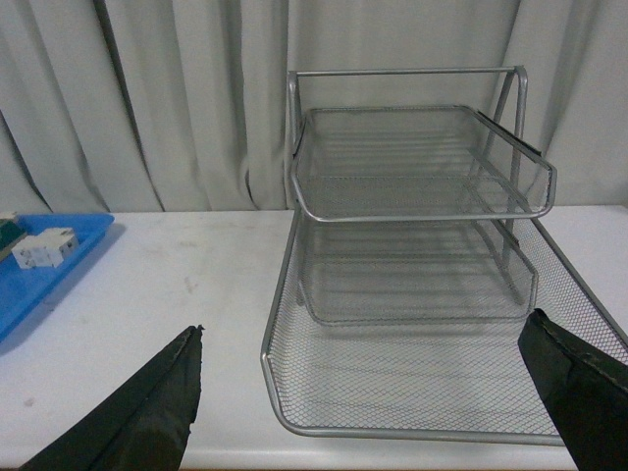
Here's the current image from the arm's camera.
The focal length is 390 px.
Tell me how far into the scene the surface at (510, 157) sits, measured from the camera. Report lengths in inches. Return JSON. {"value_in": 17.9}
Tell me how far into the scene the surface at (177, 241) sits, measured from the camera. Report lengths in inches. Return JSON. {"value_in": 24.9}
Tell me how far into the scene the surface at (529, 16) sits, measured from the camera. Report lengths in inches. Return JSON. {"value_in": 20.3}
